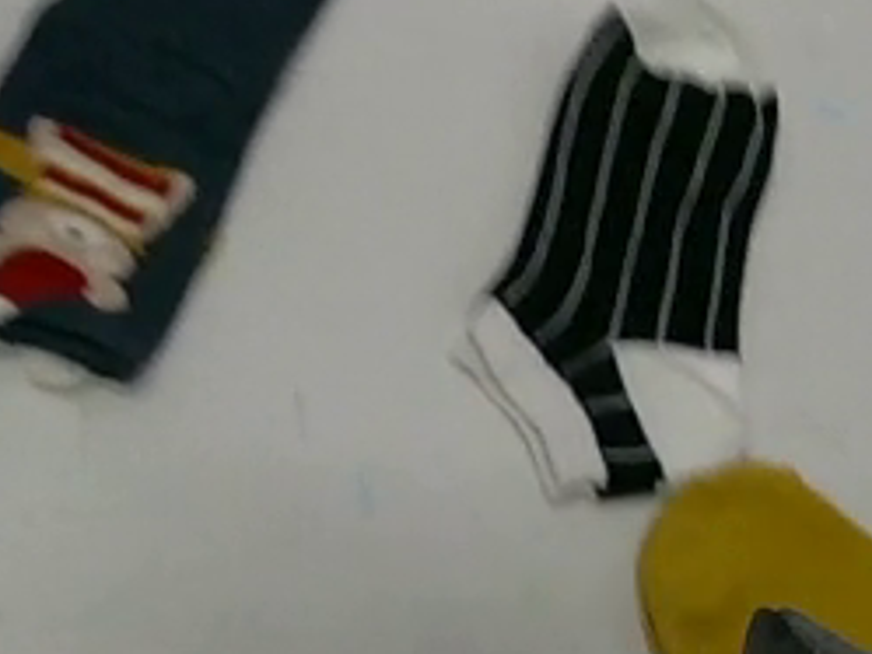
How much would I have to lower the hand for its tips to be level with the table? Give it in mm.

~236 mm

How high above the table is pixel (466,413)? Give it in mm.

~0 mm

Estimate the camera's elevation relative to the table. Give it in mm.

~378 mm

